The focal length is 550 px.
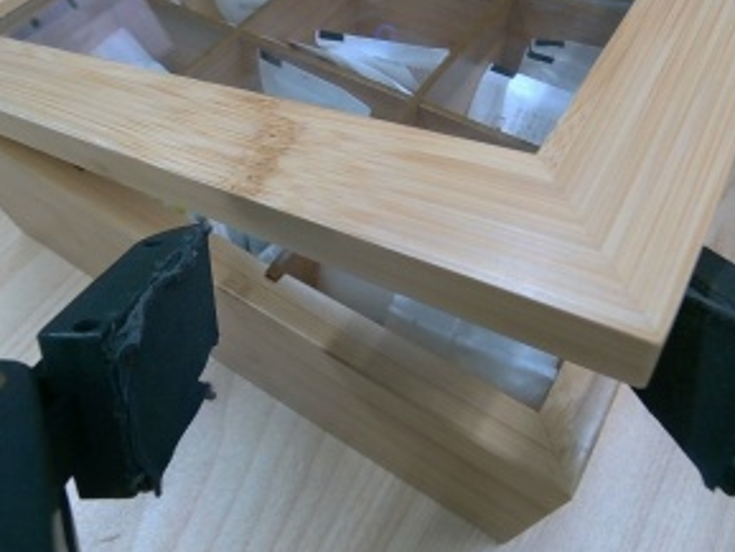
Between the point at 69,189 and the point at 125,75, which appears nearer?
the point at 125,75

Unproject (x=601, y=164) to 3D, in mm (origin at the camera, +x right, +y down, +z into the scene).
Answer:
(35, -17, 82)

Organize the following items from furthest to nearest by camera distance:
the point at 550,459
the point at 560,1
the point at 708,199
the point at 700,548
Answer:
the point at 560,1, the point at 700,548, the point at 550,459, the point at 708,199

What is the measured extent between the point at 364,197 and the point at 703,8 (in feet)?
0.239

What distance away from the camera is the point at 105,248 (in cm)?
17.4

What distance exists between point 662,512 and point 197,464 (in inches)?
5.90

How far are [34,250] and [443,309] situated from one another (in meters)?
0.216

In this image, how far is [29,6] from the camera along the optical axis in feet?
0.644

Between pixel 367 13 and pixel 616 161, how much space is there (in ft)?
0.578

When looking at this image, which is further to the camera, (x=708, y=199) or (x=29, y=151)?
(x=29, y=151)

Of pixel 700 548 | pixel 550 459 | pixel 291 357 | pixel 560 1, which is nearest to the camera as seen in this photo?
pixel 550 459

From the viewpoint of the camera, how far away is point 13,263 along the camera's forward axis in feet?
0.755

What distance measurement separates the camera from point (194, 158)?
97mm

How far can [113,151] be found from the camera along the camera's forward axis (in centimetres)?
10.4

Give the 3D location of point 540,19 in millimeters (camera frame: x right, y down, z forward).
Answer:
(61, -91, 193)

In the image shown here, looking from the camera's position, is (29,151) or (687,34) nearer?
(687,34)

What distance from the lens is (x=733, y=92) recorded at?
8.6 cm

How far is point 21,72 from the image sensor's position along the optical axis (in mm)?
142

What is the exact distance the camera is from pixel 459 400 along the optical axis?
116 mm

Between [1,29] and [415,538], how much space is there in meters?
0.220

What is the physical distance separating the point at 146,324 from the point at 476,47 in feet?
0.494

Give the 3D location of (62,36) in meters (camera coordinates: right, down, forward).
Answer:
(-0.113, -0.089, 0.204)

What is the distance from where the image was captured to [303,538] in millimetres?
171
